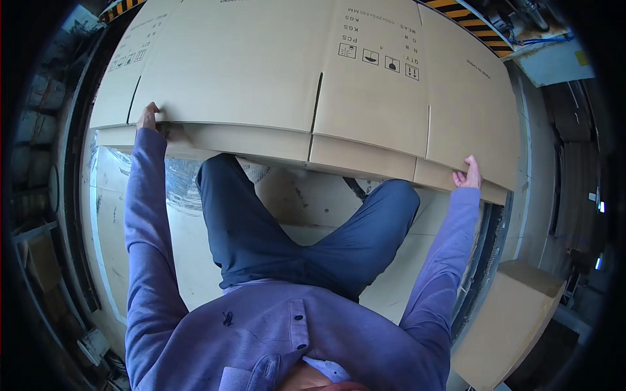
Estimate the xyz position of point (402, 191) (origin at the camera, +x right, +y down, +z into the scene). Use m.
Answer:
(0.229, -0.019, 0.490)

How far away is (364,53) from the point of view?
0.397 metres

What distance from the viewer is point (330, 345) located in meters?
0.187

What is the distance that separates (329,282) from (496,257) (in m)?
1.043

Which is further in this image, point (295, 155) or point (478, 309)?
point (478, 309)

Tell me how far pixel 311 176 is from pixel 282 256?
351mm

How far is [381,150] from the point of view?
19.11 inches

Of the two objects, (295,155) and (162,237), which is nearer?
(162,237)

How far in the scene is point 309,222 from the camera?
75.1cm

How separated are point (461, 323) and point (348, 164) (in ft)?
4.082

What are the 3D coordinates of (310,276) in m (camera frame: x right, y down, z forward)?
(-0.011, 0.181, 0.443)

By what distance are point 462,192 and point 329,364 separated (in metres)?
0.491

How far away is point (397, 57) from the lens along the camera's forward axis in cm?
40.5

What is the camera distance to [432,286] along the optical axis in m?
0.295

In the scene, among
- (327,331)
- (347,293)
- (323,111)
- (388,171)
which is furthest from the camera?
(388,171)

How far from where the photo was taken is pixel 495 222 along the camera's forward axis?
29.18 inches

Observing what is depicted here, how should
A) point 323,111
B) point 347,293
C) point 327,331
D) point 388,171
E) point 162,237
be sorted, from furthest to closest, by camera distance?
point 388,171 → point 347,293 → point 323,111 → point 162,237 → point 327,331

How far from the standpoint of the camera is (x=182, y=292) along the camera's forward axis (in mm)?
715

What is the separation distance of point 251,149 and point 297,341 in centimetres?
42.4

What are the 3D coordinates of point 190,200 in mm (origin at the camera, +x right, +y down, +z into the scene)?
(-497, 6, 685)

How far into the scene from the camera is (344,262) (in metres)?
0.459

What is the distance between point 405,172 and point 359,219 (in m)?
0.185

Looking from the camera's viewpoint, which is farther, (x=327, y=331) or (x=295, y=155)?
(x=295, y=155)
